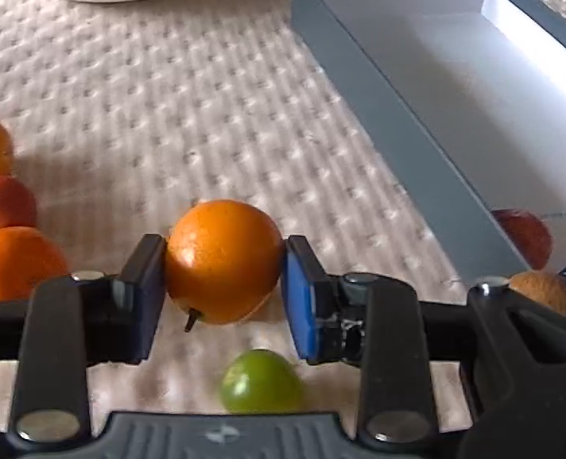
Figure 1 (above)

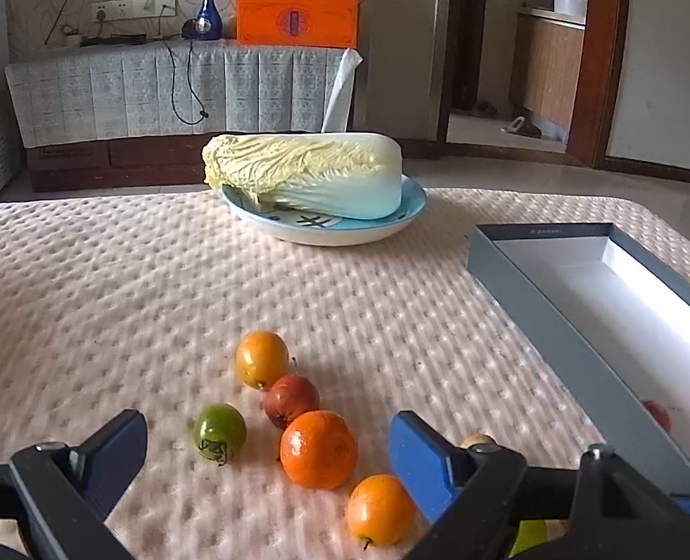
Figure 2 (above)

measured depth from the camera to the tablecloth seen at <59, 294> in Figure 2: 37.1 centimetres
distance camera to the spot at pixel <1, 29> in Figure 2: 151.9 centimetres
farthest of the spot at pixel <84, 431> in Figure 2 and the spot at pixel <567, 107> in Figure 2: the spot at pixel <567, 107> in Figure 2
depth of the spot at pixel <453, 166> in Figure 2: 233.3 centimetres
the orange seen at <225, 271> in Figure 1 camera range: 14.0 centimetres
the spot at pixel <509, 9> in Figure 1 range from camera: 40.6 centimetres
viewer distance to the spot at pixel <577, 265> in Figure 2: 48.3 centimetres
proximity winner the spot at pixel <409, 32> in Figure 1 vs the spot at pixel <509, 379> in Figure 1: the spot at pixel <509, 379> in Figure 1
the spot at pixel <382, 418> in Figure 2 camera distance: 29.7 centimetres
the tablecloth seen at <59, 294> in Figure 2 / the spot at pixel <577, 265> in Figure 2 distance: 46.9 centimetres
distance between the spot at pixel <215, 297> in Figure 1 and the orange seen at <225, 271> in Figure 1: 0.7 centimetres
